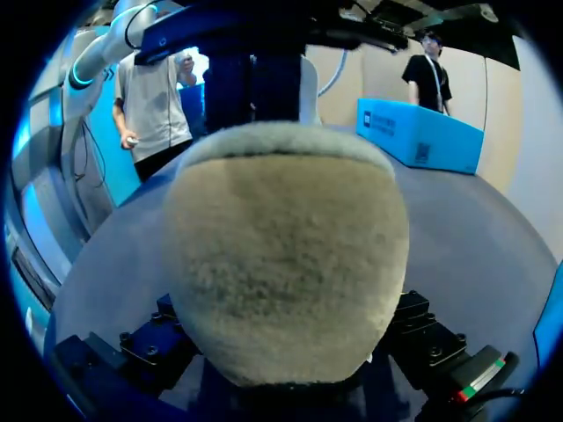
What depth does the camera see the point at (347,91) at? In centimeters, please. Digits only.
154.0
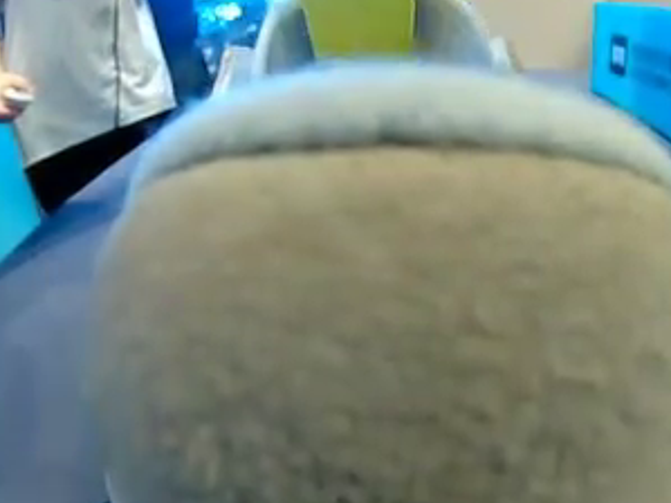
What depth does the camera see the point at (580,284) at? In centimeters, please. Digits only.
4.1
